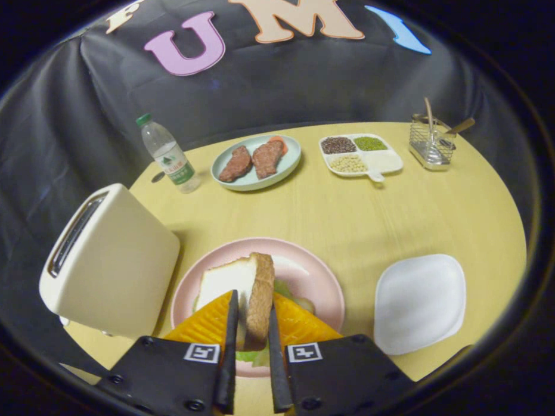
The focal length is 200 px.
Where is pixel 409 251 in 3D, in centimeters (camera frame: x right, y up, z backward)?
(18.4, -6.5, -21.7)

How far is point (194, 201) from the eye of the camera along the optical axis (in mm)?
386

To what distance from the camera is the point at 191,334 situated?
0.07 metres

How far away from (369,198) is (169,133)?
1.325 ft

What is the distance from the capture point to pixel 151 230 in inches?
8.84

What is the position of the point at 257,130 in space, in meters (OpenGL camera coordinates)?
(-0.063, 0.304, -0.618)

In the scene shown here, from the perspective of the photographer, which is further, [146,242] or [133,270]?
[146,242]

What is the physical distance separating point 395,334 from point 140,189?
719 millimetres

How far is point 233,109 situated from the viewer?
0.55 meters

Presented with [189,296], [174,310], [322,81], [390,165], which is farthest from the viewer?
[322,81]

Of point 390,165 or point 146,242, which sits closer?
point 146,242

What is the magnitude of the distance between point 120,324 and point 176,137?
70.9 centimetres

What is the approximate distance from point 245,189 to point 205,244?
136 millimetres

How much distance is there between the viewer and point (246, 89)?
0.49 meters

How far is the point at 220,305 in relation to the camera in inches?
4.40

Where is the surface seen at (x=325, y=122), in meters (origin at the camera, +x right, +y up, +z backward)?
(0.164, 0.323, -0.575)

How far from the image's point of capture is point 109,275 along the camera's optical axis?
0.14 meters

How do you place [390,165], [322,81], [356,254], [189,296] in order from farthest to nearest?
[322,81] → [390,165] → [356,254] → [189,296]

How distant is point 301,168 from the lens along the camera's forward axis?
38.5cm

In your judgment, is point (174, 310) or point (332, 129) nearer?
point (174, 310)

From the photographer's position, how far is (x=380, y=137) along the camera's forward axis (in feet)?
1.30

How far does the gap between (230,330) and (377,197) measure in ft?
0.99

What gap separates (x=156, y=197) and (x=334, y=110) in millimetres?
605
